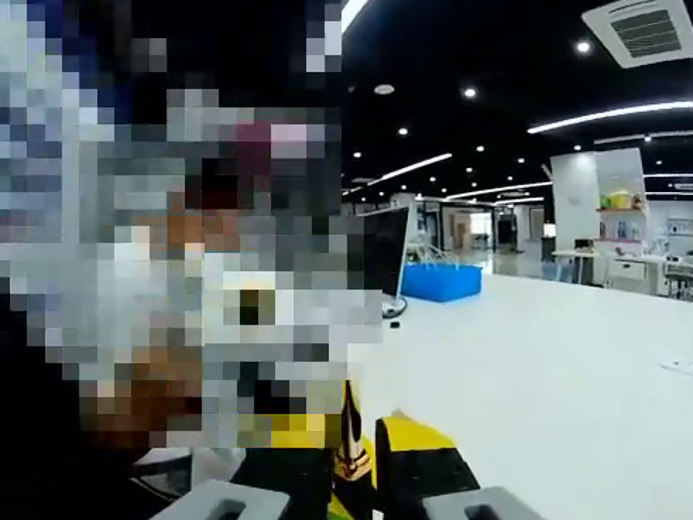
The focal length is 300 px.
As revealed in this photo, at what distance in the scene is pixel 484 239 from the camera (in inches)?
191.09

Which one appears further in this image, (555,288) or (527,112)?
(527,112)

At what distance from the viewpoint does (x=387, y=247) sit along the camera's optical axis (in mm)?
725

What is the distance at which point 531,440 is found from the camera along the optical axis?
203 millimetres

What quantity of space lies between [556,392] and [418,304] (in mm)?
514

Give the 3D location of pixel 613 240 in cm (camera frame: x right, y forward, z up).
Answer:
(333.4, 263.5, 29.5)

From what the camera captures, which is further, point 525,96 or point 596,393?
point 525,96

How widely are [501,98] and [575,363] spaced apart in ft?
12.08

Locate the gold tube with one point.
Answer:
(350, 440)

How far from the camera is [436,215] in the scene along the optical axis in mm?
4833

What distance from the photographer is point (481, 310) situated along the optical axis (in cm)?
68.0

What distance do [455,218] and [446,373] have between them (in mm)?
4899

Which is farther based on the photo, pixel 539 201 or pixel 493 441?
pixel 539 201

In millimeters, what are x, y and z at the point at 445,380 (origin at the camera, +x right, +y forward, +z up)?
(129, 353, -158)

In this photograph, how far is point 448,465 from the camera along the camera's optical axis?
6.4 cm

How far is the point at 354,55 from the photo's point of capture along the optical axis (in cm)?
240.3

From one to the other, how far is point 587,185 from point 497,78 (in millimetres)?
2844

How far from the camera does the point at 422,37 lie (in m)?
2.07
